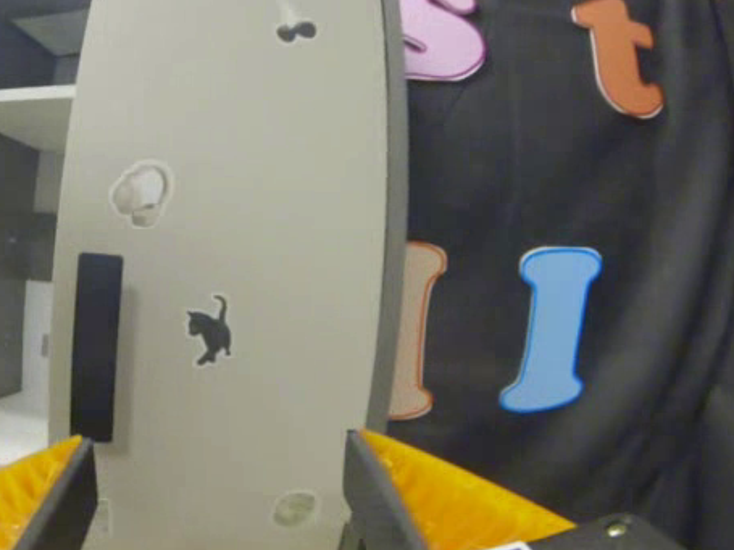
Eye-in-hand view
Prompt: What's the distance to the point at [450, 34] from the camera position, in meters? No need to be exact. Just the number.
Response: 0.80

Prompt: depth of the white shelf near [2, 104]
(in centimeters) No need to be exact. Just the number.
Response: 43

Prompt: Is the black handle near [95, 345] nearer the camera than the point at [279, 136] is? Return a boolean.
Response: True

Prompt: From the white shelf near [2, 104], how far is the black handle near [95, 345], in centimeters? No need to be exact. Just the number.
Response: 34

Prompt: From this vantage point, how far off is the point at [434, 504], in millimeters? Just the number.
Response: 118

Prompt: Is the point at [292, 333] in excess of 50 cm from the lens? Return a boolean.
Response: False

